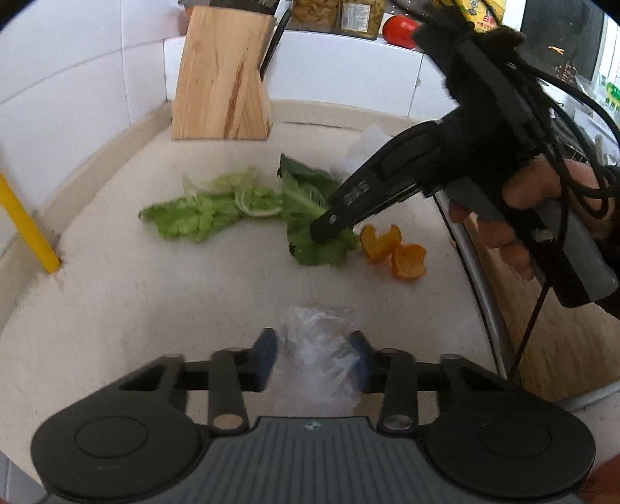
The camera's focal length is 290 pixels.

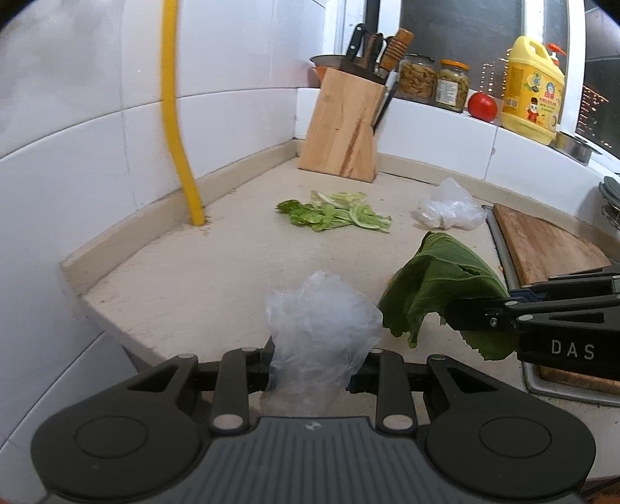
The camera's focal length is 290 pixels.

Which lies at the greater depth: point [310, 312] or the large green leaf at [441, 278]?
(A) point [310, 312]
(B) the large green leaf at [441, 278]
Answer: B
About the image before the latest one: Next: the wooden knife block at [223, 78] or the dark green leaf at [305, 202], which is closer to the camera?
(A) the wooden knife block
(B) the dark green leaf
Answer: B
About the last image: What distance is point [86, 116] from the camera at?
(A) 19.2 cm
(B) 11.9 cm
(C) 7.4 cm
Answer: A
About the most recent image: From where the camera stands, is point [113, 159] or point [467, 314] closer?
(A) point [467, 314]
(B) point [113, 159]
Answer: A
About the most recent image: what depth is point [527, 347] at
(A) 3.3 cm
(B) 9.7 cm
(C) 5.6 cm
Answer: B
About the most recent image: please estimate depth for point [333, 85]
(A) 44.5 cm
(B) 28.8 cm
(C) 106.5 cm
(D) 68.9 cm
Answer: A
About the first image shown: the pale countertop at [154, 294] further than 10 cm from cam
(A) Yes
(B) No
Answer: A
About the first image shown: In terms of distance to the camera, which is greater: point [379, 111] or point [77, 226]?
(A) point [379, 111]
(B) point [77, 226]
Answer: A
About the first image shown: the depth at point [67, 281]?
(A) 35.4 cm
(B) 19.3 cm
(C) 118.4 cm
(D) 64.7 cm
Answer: B
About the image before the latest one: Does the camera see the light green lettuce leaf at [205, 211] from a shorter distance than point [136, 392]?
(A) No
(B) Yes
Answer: A
